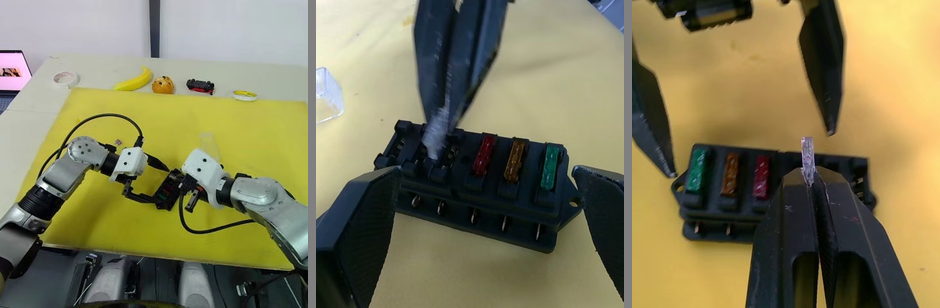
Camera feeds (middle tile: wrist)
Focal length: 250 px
The fuse box at (476, 186) is less than 300 millimetres from camera, true?
A: No B: Yes

B

Which is farther out, the orange-brown fuse at (515, 160) or pixel (344, 131)?
A: the orange-brown fuse at (515, 160) B: pixel (344, 131)

B

What margin of depth does pixel (329, 90) have over pixel (553, 275)?
A: 37 millimetres B: 82 millimetres

B

Camera-to-pixel (495, 270) range?
A: 123 millimetres B: 76 millimetres

A

How far into the scene is the green fuse at (550, 167), counting from the camera?
A: 36 millimetres B: 65 millimetres C: 117 millimetres D: 209 millimetres

C

Camera distance of pixel (428, 185)?
A: 120 millimetres B: 245 millimetres C: 172 millimetres

A

the red fuse at (484, 155) further than 70 millimetres from cam
A: Yes B: No

A

